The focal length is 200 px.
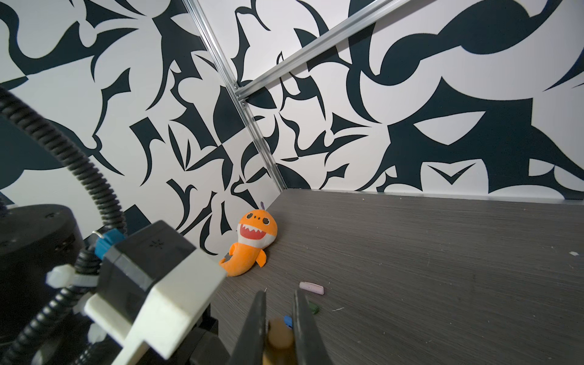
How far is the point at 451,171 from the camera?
1.570 feet

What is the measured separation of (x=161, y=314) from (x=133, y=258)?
24mm

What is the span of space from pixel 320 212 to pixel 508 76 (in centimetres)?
47.2

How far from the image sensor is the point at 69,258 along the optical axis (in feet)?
0.419

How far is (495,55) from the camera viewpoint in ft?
1.131

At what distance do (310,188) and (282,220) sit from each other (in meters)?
0.203

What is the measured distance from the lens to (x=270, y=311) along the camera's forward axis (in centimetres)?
45.2

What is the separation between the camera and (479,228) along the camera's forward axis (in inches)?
15.35

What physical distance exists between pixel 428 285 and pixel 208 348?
38.2 centimetres

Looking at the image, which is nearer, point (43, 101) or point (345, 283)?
point (345, 283)

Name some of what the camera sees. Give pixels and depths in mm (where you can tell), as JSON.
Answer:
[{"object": "pink cap", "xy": [312, 287], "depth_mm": 440}, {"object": "blue cap", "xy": [287, 322]}]

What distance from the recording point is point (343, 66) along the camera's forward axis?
0.503 m

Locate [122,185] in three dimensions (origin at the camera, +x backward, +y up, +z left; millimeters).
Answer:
(-569, -3, 434)

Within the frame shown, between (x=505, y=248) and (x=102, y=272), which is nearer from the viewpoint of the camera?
(x=102, y=272)

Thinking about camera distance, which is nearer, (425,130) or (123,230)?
(123,230)

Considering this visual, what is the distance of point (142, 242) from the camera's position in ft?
0.305

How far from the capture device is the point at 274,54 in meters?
0.599

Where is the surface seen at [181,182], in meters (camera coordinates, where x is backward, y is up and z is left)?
(-0.672, 0.007, 0.320)
